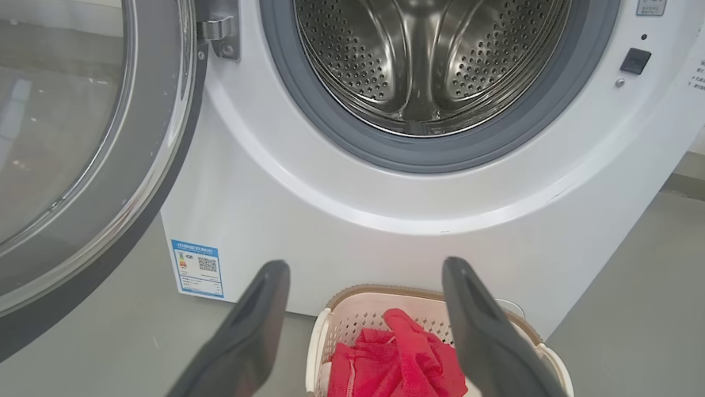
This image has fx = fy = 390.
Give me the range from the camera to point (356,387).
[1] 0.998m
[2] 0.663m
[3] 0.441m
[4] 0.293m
3
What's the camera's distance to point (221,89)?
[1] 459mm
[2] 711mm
1
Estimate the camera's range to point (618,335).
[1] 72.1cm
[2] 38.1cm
1
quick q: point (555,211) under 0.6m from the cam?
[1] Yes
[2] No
1
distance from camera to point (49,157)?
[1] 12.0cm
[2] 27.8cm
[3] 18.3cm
2
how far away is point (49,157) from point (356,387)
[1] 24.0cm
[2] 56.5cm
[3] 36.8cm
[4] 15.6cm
3
